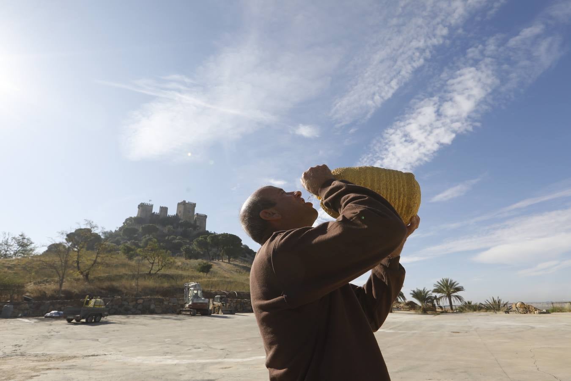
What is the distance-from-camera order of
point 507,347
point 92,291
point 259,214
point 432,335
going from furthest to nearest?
point 92,291 > point 432,335 > point 507,347 > point 259,214

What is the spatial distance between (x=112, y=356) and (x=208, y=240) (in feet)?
231

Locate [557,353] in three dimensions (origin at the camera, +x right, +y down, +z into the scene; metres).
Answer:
(5.99, 3.59, 7.31)

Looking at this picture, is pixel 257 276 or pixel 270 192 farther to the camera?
pixel 270 192

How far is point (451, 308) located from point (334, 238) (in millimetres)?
40247

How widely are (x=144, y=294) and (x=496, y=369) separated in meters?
31.5

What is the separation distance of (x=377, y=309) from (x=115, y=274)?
39.5 m

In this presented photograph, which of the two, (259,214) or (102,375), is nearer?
(259,214)

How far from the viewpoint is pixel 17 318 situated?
21516mm

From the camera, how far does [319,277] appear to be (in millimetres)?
1145

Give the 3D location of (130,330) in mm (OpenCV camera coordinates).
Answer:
(-6746, 6066, 14414)

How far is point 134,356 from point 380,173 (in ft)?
27.6

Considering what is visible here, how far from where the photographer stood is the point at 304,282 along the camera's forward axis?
45.4 inches

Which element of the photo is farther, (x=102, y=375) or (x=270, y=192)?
(x=102, y=375)

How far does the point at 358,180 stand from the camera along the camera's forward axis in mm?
1564

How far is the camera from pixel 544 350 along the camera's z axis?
7.84 metres

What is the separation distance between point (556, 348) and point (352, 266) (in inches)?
392

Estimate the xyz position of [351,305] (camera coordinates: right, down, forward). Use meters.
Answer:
(0.26, 0.45, 1.32)

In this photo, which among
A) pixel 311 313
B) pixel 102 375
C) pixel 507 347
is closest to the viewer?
pixel 311 313

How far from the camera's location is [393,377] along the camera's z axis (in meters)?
5.46

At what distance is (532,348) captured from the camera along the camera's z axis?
815 centimetres

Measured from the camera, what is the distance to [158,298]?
29.1 m

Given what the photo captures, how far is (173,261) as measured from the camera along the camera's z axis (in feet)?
138
